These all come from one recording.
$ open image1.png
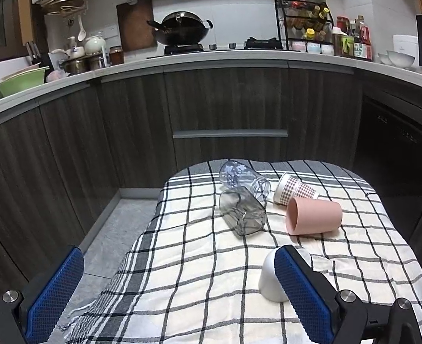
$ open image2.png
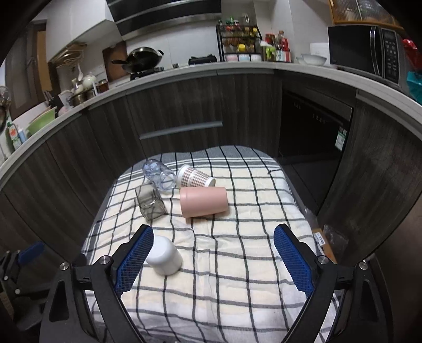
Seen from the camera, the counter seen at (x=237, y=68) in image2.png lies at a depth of 785 millimetres.
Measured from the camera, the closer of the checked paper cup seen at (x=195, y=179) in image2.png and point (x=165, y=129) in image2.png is the checked paper cup seen at (x=195, y=179) in image2.png.
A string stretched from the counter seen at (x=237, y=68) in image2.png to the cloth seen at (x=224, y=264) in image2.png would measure 970 millimetres.
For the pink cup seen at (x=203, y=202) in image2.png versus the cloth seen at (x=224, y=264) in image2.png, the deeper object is the pink cup.
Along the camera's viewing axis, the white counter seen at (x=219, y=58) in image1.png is 960 millimetres out.
